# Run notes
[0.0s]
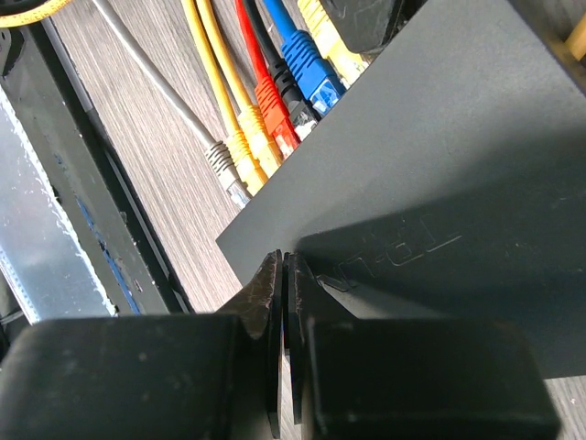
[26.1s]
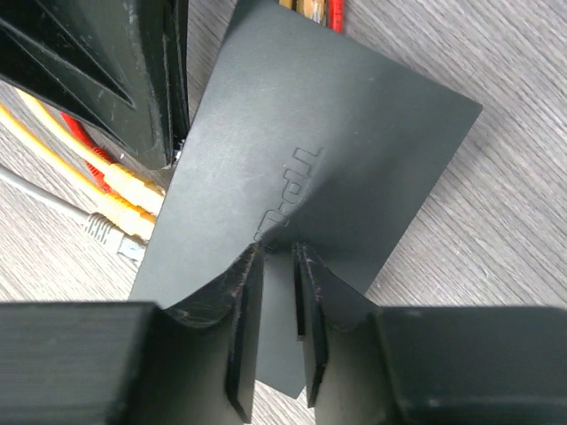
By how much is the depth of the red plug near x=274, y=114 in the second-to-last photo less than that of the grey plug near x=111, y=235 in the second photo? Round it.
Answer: 3 cm
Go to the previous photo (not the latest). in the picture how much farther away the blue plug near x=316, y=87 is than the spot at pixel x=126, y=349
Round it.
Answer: 9 cm
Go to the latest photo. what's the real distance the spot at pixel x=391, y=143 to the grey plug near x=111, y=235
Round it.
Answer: 14 cm
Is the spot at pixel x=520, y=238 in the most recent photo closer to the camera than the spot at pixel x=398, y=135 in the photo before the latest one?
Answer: no
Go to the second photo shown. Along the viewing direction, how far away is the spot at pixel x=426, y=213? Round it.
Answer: 16 cm
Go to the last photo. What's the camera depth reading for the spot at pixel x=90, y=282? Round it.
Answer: 23 cm
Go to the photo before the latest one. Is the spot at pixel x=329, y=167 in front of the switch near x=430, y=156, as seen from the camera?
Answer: no
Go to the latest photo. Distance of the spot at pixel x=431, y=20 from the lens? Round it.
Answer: 15 cm
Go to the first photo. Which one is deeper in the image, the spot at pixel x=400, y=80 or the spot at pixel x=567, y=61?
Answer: the spot at pixel x=400, y=80
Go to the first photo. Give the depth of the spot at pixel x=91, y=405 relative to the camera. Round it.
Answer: 3 cm
